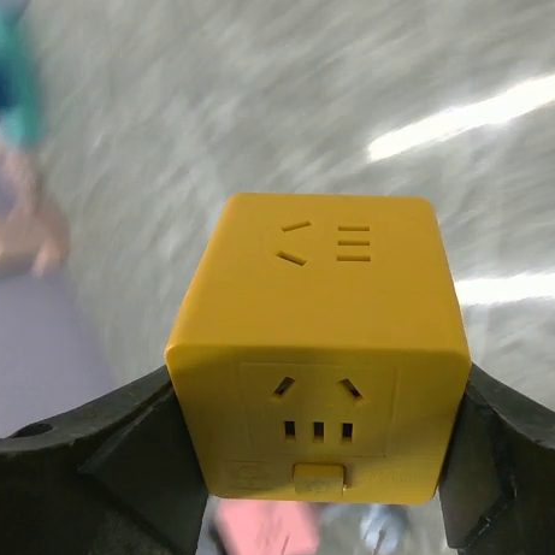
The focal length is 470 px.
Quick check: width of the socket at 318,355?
Approximately 0.06 m.
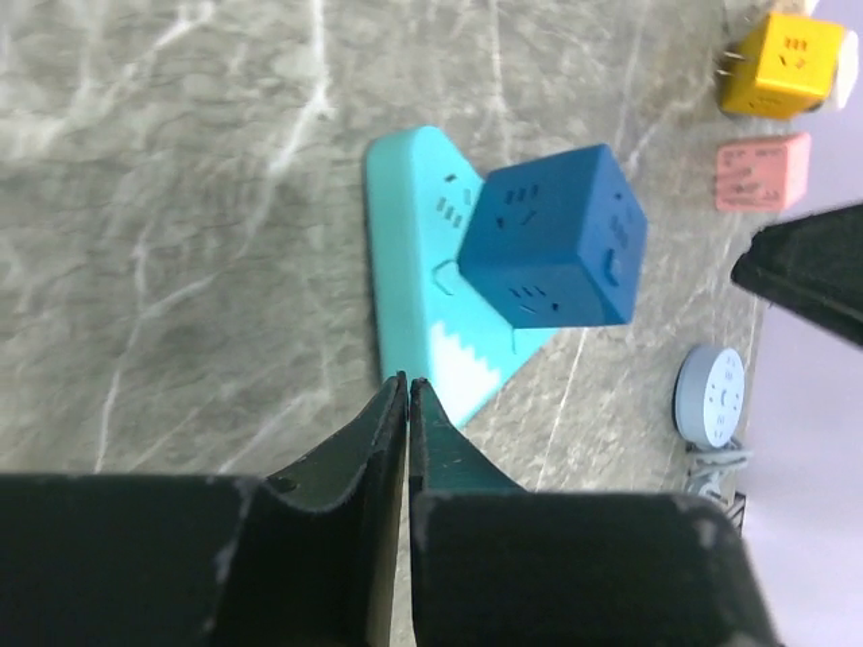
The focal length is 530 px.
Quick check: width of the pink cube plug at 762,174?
Approximately 0.08 m.
